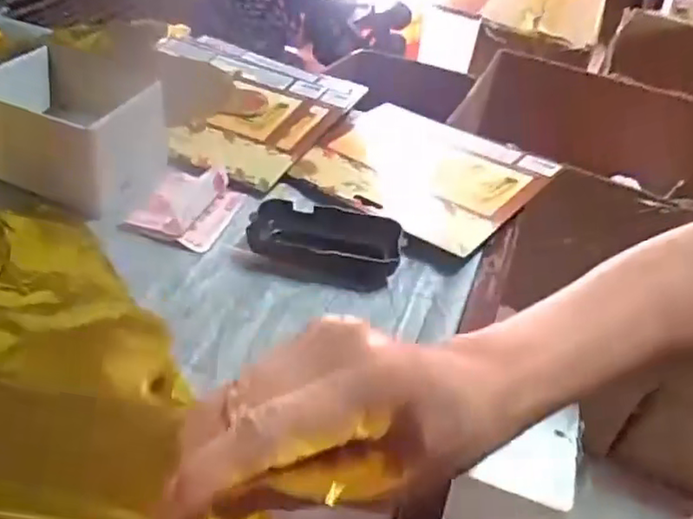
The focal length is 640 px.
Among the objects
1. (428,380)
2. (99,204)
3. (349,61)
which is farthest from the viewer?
(349,61)

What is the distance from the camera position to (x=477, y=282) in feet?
1.515

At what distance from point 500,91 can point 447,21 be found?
94.2cm

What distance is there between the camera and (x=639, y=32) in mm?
1681

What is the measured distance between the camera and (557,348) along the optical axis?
1.020 ft

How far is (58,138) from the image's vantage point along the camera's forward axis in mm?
457

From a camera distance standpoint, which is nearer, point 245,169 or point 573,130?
point 245,169

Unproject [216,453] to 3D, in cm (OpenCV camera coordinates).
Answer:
(-4.4, 6.6, 21.8)

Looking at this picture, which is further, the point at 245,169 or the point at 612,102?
the point at 612,102

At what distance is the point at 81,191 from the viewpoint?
19.50 inches

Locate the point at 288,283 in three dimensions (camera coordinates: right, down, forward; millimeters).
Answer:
(-41, 17, 450)

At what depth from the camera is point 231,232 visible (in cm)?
48.2

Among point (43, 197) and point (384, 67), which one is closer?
point (43, 197)

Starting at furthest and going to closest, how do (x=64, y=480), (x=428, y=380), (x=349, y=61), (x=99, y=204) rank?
(x=349, y=61)
(x=99, y=204)
(x=64, y=480)
(x=428, y=380)

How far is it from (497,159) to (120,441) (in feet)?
1.241

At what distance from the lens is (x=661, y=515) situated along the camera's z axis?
1.142 m

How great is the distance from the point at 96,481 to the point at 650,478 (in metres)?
1.088

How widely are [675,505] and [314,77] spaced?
1.004m

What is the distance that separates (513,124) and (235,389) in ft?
4.332

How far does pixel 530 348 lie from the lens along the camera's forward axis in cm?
31.0

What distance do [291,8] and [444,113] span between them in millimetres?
466

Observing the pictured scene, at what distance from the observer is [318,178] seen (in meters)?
0.533

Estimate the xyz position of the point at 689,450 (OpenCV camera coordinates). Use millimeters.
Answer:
(611, 341, 1166)
